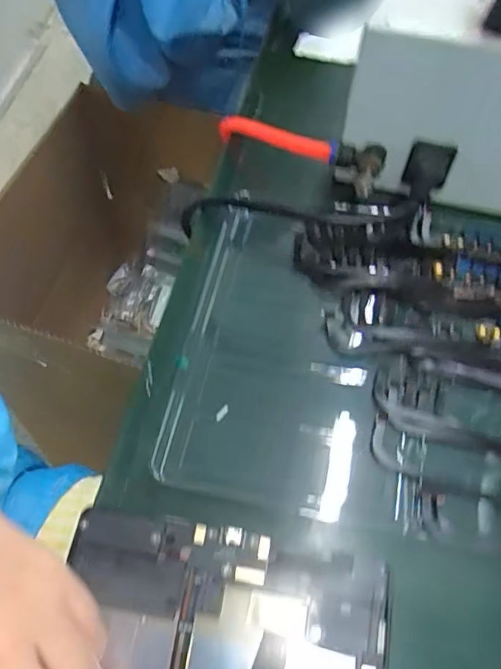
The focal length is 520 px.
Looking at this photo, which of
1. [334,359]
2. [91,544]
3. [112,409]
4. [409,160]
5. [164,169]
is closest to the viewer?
[91,544]

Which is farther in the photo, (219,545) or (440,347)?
(440,347)

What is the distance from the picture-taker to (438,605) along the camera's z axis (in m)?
0.244

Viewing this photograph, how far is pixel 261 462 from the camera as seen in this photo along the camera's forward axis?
283 mm

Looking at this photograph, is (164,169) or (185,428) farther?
(164,169)

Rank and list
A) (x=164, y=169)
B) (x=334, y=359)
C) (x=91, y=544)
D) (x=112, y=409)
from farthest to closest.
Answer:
1. (x=164, y=169)
2. (x=112, y=409)
3. (x=334, y=359)
4. (x=91, y=544)

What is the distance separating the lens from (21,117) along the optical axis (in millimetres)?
1626

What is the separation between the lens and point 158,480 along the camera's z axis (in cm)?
27.0

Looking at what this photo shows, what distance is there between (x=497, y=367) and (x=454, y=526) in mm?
104

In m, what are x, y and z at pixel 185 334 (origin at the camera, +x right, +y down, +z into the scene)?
(-0.040, 0.003, 0.323)

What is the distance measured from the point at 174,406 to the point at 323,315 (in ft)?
0.371

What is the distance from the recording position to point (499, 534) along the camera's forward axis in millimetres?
265

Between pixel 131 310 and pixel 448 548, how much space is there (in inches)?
27.26

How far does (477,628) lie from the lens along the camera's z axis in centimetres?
23.7

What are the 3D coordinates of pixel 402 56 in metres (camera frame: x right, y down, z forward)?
(0.085, -0.153, 0.337)

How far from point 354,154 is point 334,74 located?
16.1 centimetres

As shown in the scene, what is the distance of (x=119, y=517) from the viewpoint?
24.0 cm

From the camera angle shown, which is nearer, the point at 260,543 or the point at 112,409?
the point at 260,543

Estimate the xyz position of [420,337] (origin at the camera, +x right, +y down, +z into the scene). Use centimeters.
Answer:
(10.4, 0.5, 33.3)

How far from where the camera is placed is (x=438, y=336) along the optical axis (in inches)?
13.09

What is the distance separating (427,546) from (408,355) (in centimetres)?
11.4

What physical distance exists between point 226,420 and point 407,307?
14.0 centimetres

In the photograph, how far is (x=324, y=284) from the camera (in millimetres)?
360
